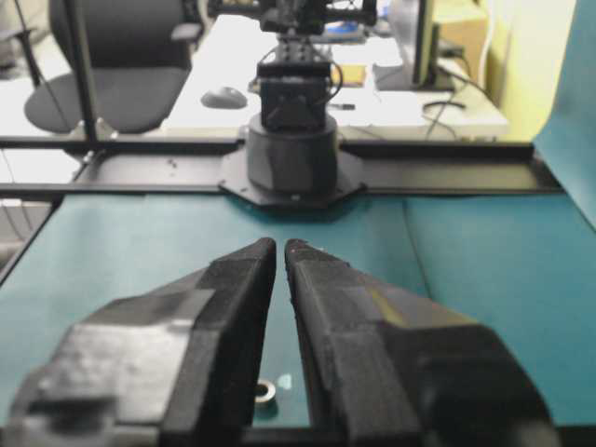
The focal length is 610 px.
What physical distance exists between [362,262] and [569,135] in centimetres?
37.6

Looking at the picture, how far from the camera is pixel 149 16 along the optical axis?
1.868 m

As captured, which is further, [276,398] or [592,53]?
[592,53]

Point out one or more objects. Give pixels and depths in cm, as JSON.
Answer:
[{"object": "washer", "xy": [265, 390], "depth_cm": 50.3}]

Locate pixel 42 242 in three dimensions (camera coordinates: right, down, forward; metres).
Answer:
(-0.303, 0.013, 0.729)

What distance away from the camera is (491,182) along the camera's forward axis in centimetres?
85.8

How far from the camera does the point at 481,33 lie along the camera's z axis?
5.870ft

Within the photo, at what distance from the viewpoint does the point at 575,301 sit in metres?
0.621

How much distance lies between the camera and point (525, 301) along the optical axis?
0.621m

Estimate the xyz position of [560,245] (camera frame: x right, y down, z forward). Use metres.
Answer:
(0.313, 0.016, 0.712)

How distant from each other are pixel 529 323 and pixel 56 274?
50.1 cm

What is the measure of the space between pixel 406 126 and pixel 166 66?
3.744 ft

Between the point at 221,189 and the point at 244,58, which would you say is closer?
the point at 221,189

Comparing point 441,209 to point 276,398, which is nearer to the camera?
point 276,398

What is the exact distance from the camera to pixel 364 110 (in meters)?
1.127

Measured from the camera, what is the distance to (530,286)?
0.643 meters

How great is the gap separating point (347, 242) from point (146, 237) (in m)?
0.243

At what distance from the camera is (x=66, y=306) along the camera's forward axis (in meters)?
0.620
